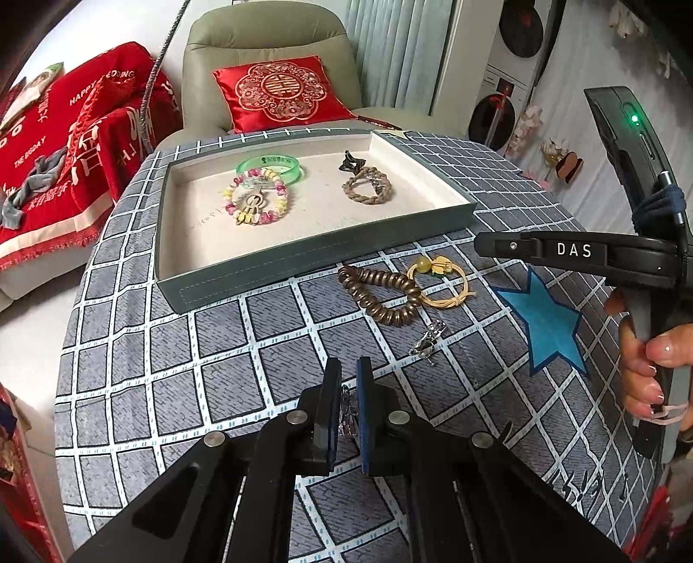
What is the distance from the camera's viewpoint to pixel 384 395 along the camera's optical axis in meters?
0.094

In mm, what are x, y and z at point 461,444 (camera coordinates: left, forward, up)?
(-34, 68, -45)

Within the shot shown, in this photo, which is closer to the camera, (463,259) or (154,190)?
(463,259)

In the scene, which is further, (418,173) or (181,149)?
(181,149)

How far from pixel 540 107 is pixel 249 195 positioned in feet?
7.441

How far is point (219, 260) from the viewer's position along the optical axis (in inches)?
7.59

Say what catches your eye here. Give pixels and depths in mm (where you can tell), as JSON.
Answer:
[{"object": "bronze bead bracelet", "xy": [381, 295]}, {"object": "green bangle", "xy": [268, 161]}, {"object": "yellow cord bracelet", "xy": [442, 281]}, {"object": "red cushion", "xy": [282, 93], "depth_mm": 663}, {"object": "grey tray", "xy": [303, 264], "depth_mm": 190}, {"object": "brown braided bracelet", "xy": [367, 186]}]

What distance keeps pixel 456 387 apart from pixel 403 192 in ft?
0.748

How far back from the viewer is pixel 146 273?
181 mm

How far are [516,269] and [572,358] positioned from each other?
0.362 feet

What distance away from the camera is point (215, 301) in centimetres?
17.3

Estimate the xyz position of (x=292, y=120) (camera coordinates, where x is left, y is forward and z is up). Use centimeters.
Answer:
(17.9, 68.7, 54.7)

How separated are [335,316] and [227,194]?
0.537 ft

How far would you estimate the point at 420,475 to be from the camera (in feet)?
0.176

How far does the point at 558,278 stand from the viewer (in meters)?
0.246

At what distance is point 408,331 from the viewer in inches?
7.00

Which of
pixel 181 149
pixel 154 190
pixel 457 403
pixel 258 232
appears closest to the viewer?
pixel 457 403

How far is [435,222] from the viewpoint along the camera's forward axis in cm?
22.8
